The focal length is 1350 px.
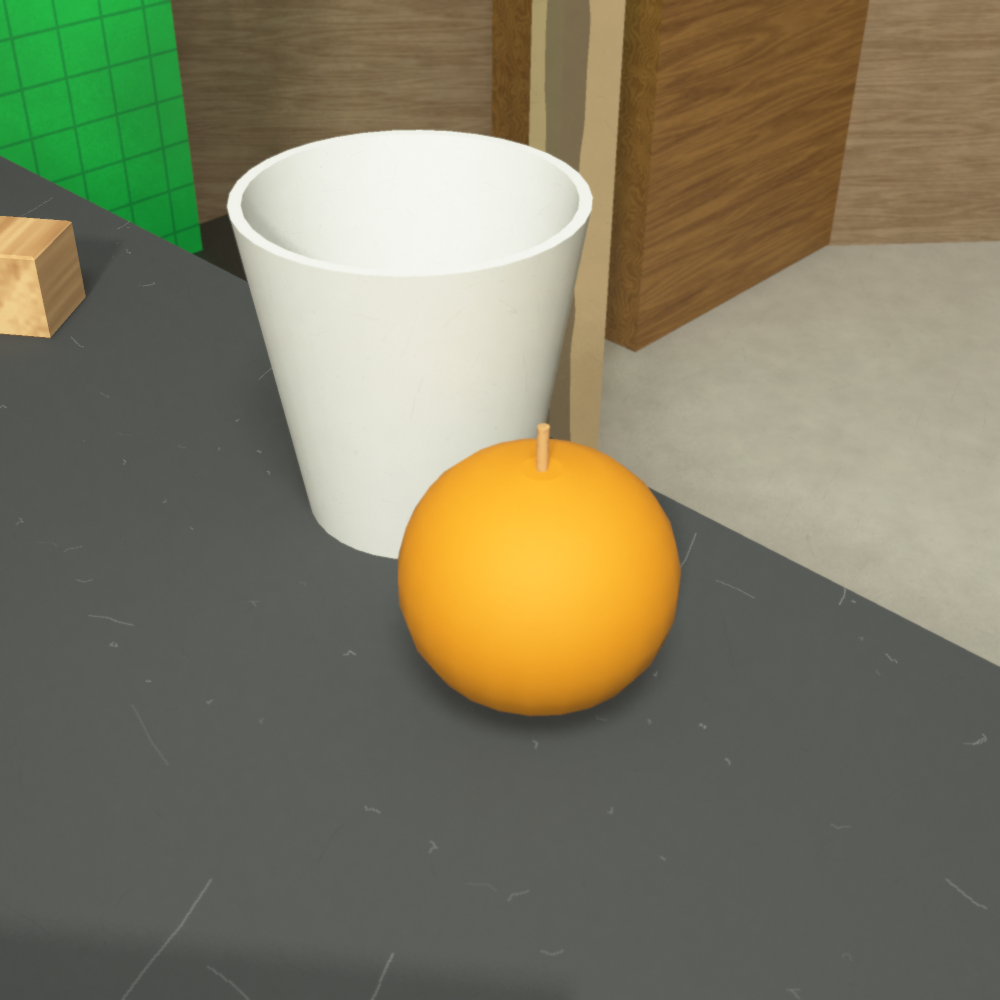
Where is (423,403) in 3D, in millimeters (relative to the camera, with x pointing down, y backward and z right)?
(-22, -308, -17)

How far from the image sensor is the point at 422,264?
1.202ft

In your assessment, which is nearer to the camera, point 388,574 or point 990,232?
point 388,574

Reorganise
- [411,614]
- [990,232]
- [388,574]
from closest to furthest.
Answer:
1. [411,614]
2. [388,574]
3. [990,232]

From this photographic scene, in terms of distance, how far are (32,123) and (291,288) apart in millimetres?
1479

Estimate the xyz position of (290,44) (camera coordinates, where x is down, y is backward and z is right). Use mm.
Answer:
(-767, -2281, -353)

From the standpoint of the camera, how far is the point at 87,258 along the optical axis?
1.587ft

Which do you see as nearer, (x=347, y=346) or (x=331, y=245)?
(x=347, y=346)

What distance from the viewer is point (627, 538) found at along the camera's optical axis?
0.271m

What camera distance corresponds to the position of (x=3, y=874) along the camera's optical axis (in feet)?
0.861

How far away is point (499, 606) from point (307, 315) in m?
0.082

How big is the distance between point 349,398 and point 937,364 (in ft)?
6.754

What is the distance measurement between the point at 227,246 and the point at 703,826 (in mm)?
1728

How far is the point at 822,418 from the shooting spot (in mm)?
2078

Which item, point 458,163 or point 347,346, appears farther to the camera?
point 458,163

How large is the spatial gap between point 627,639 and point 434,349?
0.255 ft

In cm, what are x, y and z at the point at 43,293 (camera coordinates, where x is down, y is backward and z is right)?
(-6.5, -42.7, -14.4)

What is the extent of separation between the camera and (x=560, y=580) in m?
0.264

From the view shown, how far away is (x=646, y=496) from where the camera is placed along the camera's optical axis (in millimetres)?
284

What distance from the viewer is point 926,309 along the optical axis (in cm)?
237.4

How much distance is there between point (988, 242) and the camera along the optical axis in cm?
260.2

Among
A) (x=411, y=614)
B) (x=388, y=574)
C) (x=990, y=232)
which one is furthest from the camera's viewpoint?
(x=990, y=232)

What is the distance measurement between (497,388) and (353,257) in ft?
0.237
